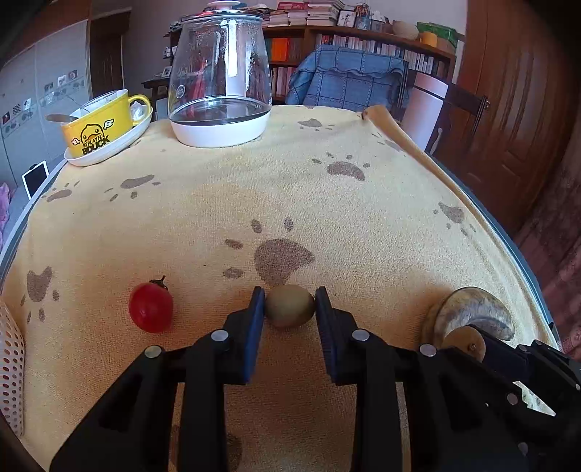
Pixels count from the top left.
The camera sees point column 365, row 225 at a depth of 19 centimetres.
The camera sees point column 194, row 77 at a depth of 21 centimetres.
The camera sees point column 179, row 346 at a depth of 11 centimetres.
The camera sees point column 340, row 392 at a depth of 10 centimetres.
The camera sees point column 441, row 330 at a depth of 11 centimetres.
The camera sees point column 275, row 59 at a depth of 117 centimetres.
